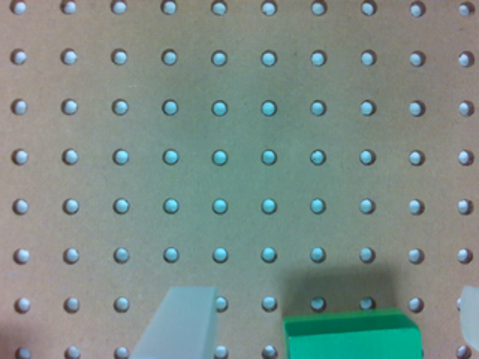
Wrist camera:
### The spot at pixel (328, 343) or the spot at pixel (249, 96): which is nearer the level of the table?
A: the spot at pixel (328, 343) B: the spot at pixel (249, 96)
B

